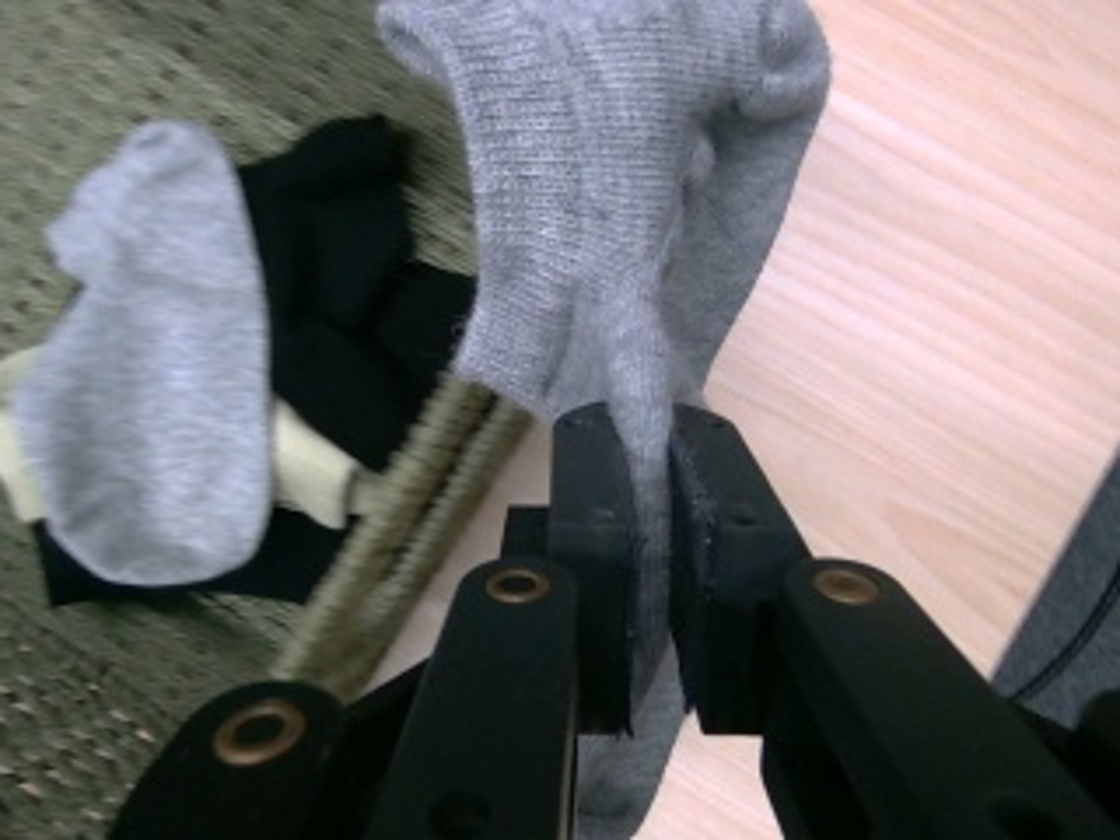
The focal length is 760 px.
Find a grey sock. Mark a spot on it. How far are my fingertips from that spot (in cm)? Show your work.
Where the fingertips would meet: pixel (629, 464), depth ≈ 11.2 cm
Grey sock: pixel (145, 393), depth ≈ 23.6 cm
Ahead = object depth - fingertip depth = 23.6 - 11.2 = 12.4 cm
Right of the fingertips ≈ -14.1 cm
Down from the fingertips ≈ -1.5 cm
Straight-line distance = √(ahead² + right² + down²) = √(12.4² + (-14.1)² + (-1.5)²) = 18.8 cm
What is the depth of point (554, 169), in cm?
10.4
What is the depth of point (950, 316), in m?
0.271
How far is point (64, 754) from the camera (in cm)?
22.3
